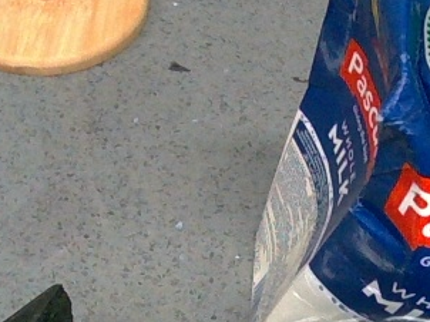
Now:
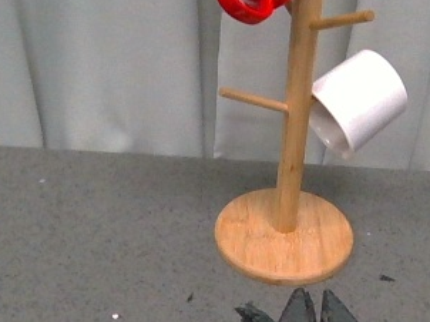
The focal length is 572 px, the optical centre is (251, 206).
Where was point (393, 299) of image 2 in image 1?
[180, 98]
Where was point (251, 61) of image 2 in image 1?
out of view
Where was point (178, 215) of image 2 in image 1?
out of view
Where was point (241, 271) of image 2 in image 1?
out of view
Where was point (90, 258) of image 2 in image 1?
out of view
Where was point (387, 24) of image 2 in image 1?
out of view
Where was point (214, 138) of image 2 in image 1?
out of view
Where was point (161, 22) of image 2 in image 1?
out of view
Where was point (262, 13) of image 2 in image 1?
out of view
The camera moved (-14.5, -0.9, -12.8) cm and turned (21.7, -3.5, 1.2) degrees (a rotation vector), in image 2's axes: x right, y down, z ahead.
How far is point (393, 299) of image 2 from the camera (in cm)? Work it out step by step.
Same point in image 1: (180, 98)
Lens distortion: small
With the camera's turn undone = (180, 98) rotated by (-21.7, 3.5, -1.2) degrees = (216, 318)
Disparity in x = 216 - 393 = -177 px
Pixels from centre = 216 - 251 = -35 px
Depth = (focal length * move right - pixels from centre * move ahead) / disparity = (572 * (-14.5) - (-35) * (-12.8)) / (-177) = (-8294 - 448) / (-177) = -8742 / (-177) = 49.4 cm
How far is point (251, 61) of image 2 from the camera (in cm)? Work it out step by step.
Same point in image 1: out of view, so can't triangulate
Depth: about 57.4 cm
